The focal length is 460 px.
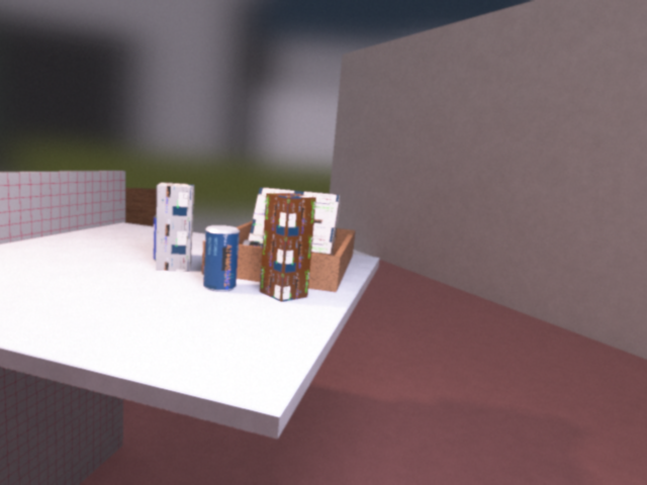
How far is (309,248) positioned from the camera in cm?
88.5

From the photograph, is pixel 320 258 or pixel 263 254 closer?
pixel 263 254

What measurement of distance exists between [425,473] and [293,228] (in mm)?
1352

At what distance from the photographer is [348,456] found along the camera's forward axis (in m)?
1.808

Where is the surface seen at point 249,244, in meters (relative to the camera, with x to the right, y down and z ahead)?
(-0.183, 0.004, 1.114)

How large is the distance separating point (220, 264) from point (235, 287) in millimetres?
63

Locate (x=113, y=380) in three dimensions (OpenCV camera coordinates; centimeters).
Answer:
(-25.1, 16.6, 53.5)

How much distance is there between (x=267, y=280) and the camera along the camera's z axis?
888 millimetres

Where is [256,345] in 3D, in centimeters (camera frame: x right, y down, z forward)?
(-9.8, 14.9, 66.0)

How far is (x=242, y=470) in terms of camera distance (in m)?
1.654

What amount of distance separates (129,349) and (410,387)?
205.0 centimetres

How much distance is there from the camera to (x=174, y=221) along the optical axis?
3.220 feet

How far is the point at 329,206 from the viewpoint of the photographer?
1231 millimetres

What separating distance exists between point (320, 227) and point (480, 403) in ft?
5.279

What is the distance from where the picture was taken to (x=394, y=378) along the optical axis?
98.78 inches

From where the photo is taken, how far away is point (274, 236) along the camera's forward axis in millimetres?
863

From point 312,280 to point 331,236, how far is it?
0.258m

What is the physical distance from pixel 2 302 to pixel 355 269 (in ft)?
2.504

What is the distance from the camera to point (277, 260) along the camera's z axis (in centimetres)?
86.1
